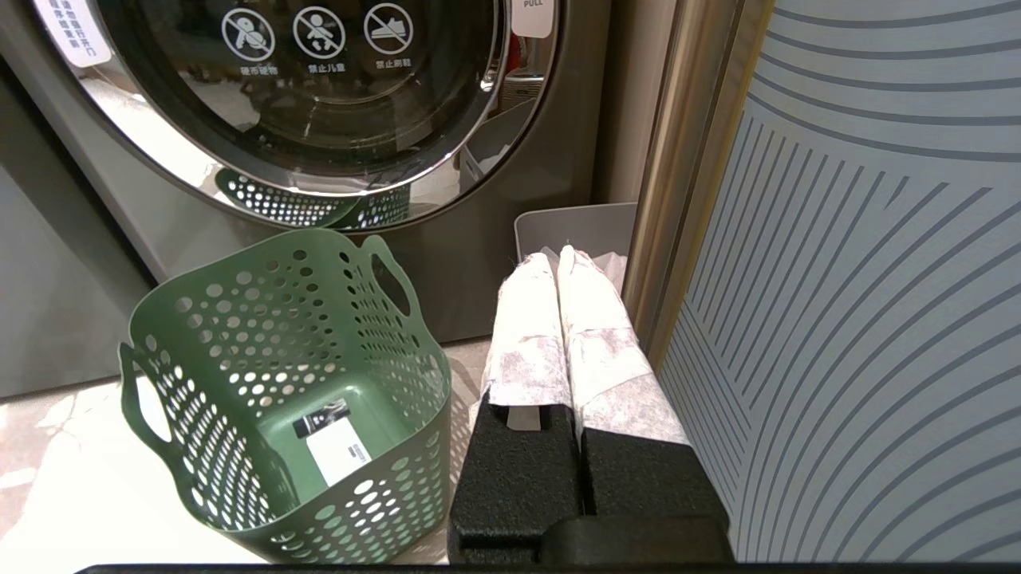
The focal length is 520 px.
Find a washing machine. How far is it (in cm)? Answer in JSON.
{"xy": [257, 118], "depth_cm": 60.7}
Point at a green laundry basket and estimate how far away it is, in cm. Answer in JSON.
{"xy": [274, 333], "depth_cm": 77.6}
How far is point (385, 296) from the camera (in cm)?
64.8
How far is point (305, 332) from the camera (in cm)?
80.4
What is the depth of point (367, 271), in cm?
67.4
